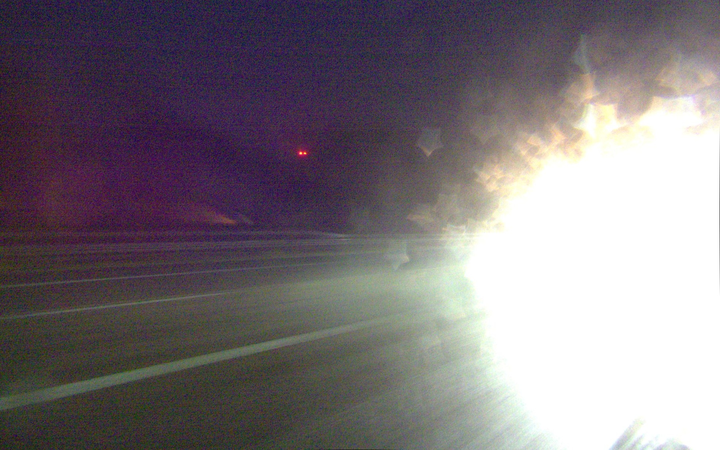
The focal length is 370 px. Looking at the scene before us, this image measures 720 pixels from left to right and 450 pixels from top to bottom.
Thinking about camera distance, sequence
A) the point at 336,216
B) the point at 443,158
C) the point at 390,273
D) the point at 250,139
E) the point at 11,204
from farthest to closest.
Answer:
1. the point at 443,158
2. the point at 336,216
3. the point at 250,139
4. the point at 11,204
5. the point at 390,273

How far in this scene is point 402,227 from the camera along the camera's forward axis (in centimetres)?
2994

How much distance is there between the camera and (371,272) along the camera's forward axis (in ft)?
37.5

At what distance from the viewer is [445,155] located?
109 ft

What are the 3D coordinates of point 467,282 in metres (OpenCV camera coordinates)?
(2.91, 1.53, 9.62)

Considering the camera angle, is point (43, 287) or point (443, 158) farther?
point (443, 158)

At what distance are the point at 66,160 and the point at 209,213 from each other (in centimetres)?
667

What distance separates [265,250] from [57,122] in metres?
12.8

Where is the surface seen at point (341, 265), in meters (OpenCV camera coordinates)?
(-0.51, 1.55, 13.38)

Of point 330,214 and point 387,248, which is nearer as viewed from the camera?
point 387,248

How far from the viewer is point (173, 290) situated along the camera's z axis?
27.1 ft

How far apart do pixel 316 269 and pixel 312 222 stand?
517 inches

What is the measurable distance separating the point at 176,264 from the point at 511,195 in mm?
39855

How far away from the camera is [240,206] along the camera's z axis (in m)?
26.8

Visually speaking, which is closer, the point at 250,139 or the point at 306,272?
the point at 306,272

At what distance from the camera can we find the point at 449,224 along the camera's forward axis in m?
33.0

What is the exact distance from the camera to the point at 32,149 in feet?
58.7

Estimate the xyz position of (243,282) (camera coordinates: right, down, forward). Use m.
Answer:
(-2.78, 1.49, 9.28)

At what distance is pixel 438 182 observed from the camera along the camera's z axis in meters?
33.8

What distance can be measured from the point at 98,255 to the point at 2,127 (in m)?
10.0

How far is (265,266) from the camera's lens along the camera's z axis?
12.7m

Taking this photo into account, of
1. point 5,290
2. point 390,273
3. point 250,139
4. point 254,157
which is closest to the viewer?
point 5,290

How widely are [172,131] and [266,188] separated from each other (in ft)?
19.7
